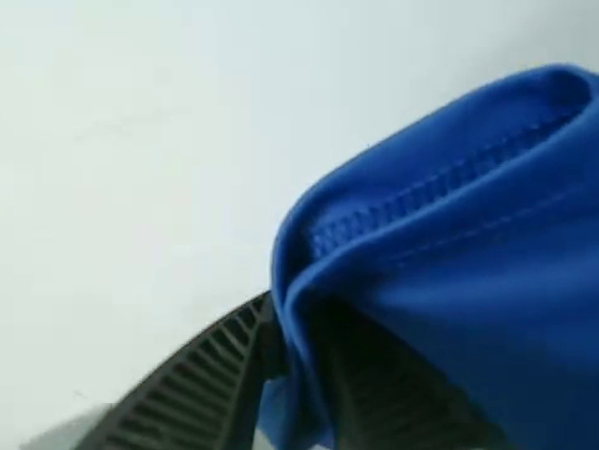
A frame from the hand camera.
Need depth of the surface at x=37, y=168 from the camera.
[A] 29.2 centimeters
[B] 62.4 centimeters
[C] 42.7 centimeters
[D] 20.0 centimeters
[A]
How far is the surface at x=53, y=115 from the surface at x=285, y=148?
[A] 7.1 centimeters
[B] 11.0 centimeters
[B]
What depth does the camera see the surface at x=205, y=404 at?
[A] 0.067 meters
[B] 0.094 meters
[B]
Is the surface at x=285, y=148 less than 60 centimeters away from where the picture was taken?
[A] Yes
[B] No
[A]
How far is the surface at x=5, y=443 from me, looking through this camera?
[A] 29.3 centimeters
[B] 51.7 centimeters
[B]
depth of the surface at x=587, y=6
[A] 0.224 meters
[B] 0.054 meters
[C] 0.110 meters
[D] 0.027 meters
[A]
